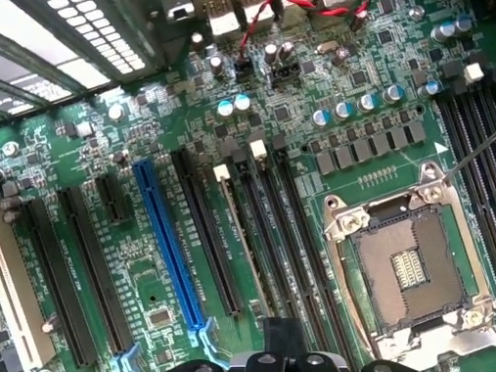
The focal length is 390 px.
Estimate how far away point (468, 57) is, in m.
0.204
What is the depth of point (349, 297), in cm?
20.6
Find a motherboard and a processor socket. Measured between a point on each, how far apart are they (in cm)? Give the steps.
Motherboard: at (184, 114), depth ≈ 20.5 cm
Processor socket: at (409, 270), depth ≈ 20.8 cm
Gap across the image ≈ 14.8 cm
Depth gap = 20.8 − 20.5 = 0.3 cm
Total distance = √(gap across the image² + depth gap²) = √(14.8² + 0.3²) = 14.8 cm
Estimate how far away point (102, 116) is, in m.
0.204
